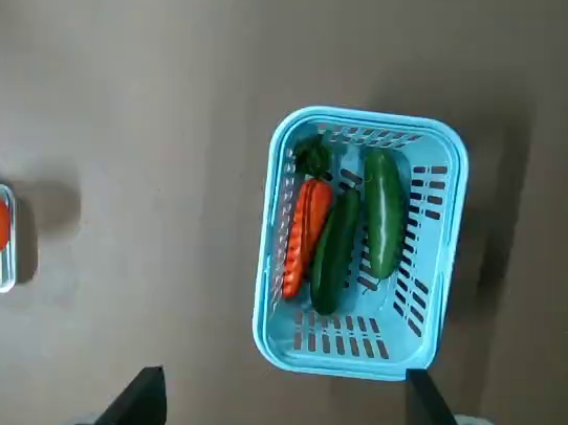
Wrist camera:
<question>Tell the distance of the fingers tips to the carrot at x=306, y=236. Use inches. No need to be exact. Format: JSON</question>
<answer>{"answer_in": 15}</answer>
